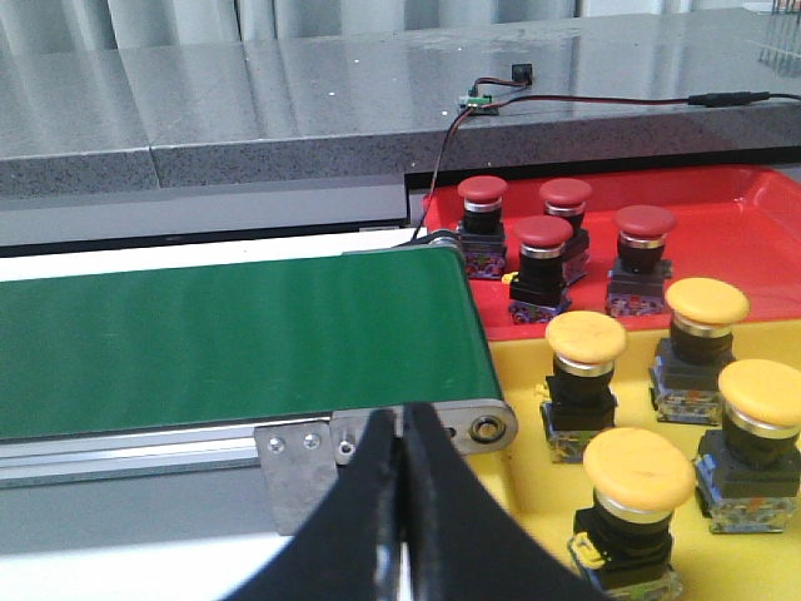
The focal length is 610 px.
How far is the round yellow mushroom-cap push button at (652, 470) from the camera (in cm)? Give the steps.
Real size ≈ 3.7 cm
Opposite edges: (586, 470), (692, 470)
Apparent size = 692 - 586 = 106 px
Distance = focal length · real size / apparent size = 610 · 3.7 / 106 = 21.3 cm
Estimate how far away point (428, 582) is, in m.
0.07
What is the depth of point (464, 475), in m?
0.09
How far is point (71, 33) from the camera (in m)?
1.10
